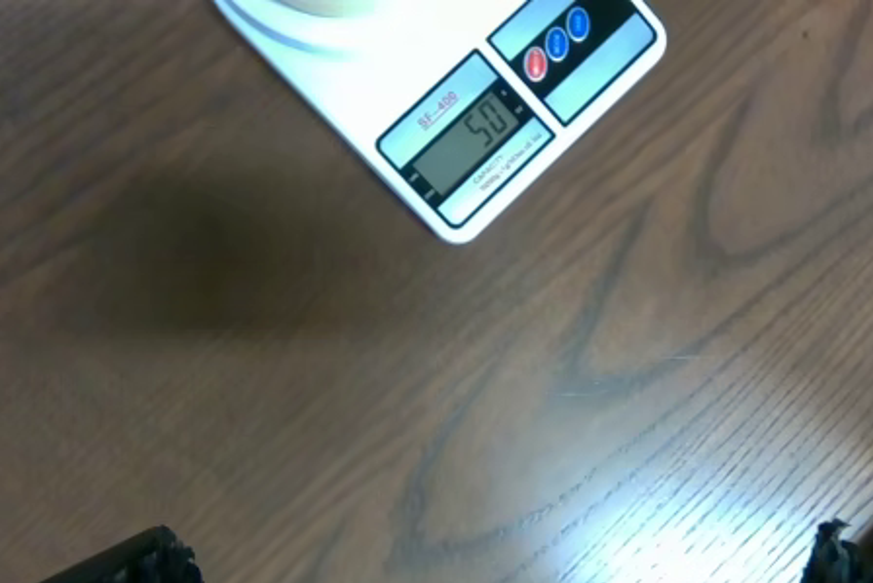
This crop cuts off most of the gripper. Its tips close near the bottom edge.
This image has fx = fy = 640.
Is the scale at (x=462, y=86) at a distance of less than 5 inches from the tips of the gripper fingers? True or false? Answer: False.
